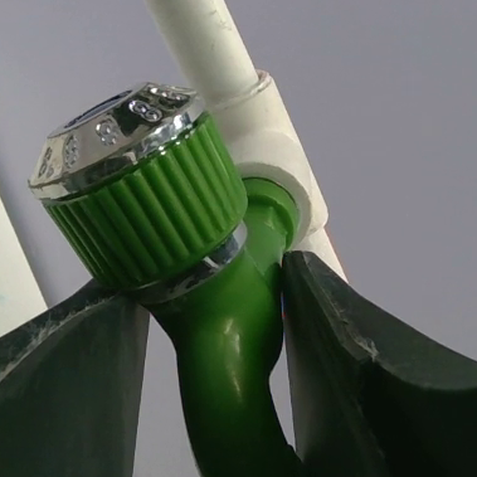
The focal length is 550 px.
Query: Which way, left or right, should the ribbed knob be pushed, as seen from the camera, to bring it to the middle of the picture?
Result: right
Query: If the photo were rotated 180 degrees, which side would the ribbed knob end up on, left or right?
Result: right
